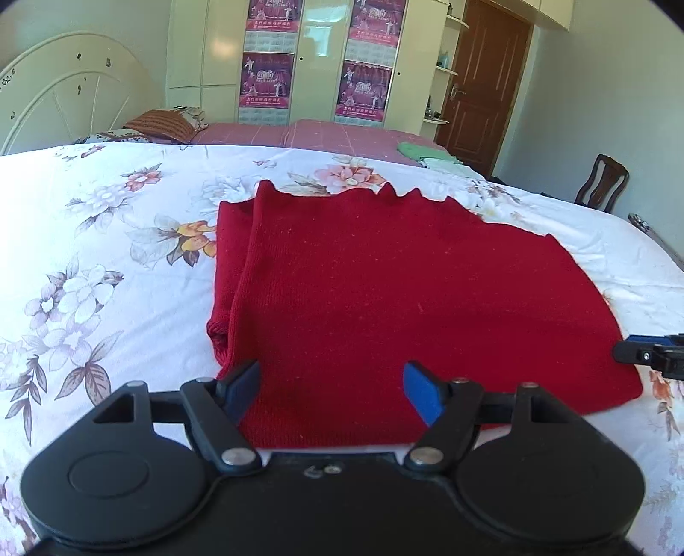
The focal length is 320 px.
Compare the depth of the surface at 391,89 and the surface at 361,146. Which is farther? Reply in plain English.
Farther: the surface at 391,89
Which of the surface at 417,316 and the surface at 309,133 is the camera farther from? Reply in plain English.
I'd go with the surface at 309,133.
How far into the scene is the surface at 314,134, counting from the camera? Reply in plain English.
Depth: 154 centimetres.
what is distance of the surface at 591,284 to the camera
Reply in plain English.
I'd estimate 30 centimetres.
